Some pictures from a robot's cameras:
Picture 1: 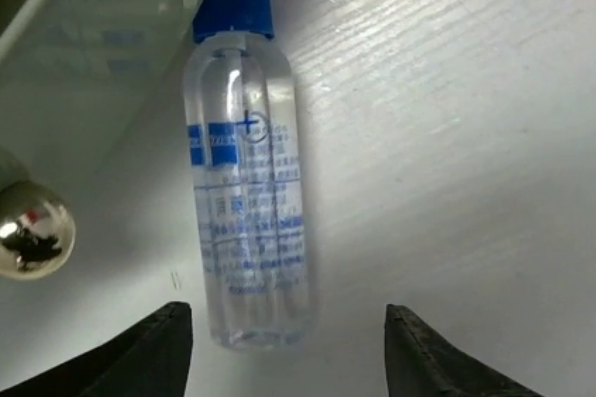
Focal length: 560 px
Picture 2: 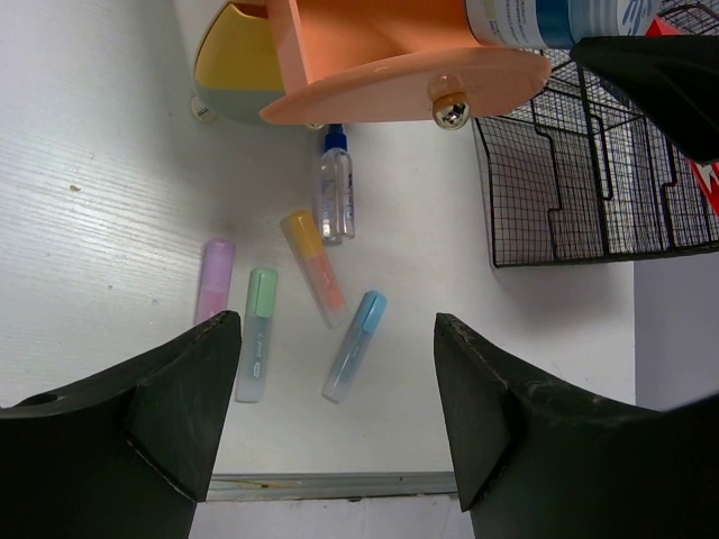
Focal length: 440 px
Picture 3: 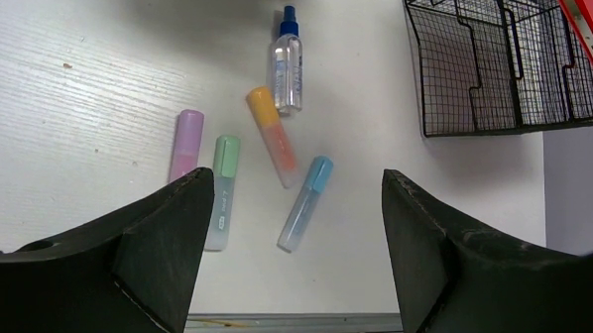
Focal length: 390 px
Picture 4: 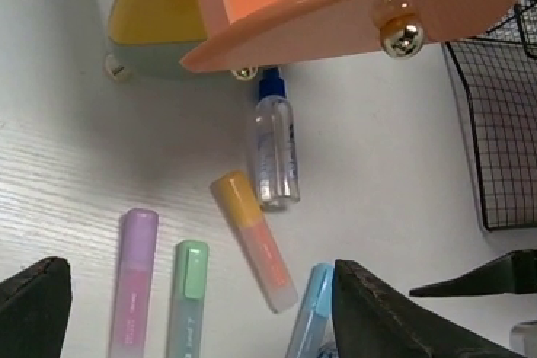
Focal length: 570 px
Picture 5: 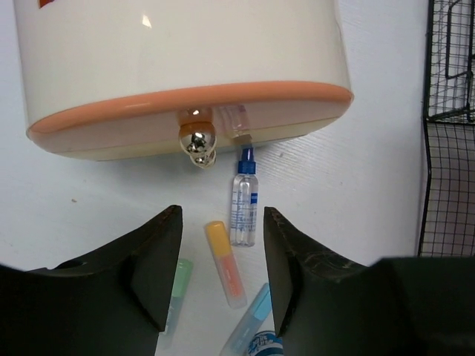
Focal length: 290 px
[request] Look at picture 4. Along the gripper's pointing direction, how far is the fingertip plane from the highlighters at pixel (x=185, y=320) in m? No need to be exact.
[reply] about 0.12 meters
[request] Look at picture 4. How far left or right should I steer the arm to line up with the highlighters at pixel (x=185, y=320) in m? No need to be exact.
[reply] left 0.02 meters
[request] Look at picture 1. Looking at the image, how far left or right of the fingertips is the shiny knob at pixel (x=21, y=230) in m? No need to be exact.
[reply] left 0.06 meters
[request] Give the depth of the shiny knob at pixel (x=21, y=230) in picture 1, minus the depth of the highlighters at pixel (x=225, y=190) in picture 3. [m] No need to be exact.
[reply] -0.28 meters
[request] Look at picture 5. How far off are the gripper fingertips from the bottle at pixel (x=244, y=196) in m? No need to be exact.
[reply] about 0.21 meters
